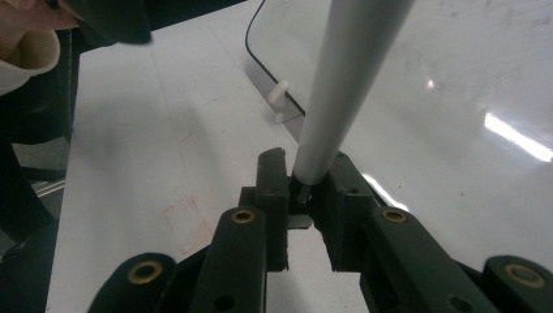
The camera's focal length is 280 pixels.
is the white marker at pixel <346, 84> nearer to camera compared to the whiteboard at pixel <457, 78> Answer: yes
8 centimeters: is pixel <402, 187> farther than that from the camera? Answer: yes
